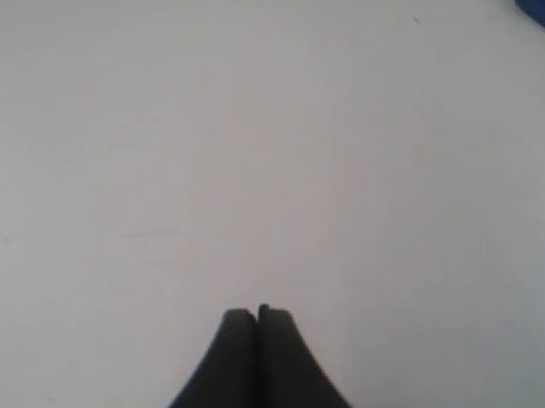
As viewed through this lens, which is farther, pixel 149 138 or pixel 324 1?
pixel 324 1

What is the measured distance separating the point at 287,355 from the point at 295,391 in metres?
0.011

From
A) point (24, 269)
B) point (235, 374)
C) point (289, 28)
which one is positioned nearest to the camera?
point (235, 374)

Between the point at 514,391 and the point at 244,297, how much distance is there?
0.107 meters

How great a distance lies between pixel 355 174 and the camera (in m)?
0.296

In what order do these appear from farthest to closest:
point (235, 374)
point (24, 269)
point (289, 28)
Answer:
point (289, 28)
point (24, 269)
point (235, 374)

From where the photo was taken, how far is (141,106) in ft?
1.078

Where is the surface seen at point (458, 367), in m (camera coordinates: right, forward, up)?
(0.070, 0.230, -0.062)

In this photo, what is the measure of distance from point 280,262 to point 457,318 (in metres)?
0.075

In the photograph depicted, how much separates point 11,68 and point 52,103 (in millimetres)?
45

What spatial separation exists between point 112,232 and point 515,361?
175 mm

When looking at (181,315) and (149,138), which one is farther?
(149,138)

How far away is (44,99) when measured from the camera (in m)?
0.332

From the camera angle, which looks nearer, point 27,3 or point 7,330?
point 7,330

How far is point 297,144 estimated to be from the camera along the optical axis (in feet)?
1.016

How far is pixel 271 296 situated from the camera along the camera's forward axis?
9.84 inches

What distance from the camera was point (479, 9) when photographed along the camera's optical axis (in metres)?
0.392

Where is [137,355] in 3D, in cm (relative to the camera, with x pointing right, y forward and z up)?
(-5.3, 23.2, -5.9)

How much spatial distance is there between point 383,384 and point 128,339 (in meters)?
0.100

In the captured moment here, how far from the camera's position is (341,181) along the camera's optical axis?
0.960 ft

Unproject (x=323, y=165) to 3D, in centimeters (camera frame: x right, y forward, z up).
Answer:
(2.5, 29.9, 1.9)

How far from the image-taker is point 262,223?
0.275m

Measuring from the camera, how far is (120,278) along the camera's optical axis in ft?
0.833
